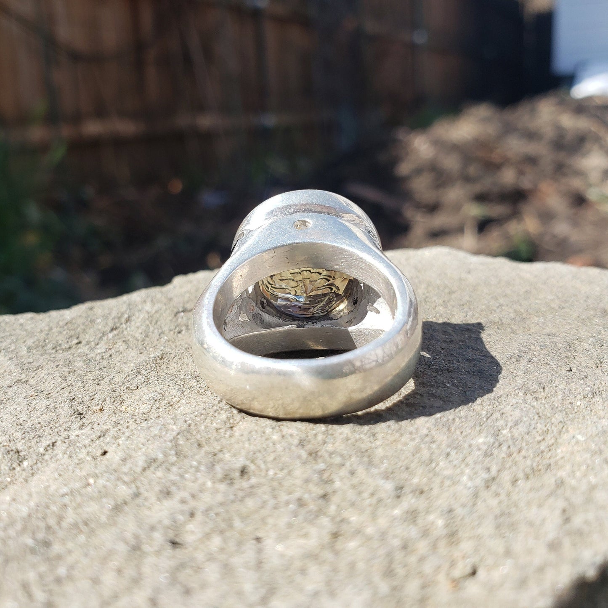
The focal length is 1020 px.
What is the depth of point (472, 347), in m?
0.124
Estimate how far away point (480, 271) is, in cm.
15.5
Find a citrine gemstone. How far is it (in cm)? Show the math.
Location: (309, 292)
Opposite edges: (260, 290), (352, 292)
Apparent span = √((352 - 260)² + (292 - 290)²) = 92 px
Real span ≈ 1.1 cm
Depth = focal length · real span / apparent span = 1020 · 1.1 / 92 = 12.2 cm
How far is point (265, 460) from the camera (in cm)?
10.1
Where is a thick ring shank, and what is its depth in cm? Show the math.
Location: (308, 374)
Opposite edges: (195, 343), (418, 314)
Apparent span = √((418 - 195)² + (343 - 314)²) = 225 px
Real span ≈ 2.3 cm
Depth = focal length · real span / apparent span = 1020 · 2.3 / 225 = 10.4 cm
